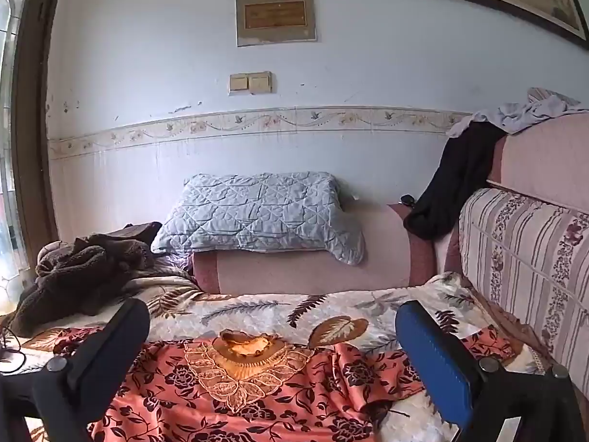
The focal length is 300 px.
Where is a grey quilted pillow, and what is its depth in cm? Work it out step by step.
Position in the image: (266, 211)
Edges: (172, 208), (355, 219)
Apparent size = sqrt((355 - 172)^2 + (219 - 208)^2) = 183 px
Real size ≈ 59.3 cm
Depth = focal length * real size / apparent size = 300 * 59.3 / 183 = 97.2 cm
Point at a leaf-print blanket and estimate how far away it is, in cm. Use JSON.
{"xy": [413, 435], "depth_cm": 32.8}
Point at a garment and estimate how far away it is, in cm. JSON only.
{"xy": [461, 174], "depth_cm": 79.7}
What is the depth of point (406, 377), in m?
0.457
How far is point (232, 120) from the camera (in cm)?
114.2
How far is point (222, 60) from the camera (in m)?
1.094
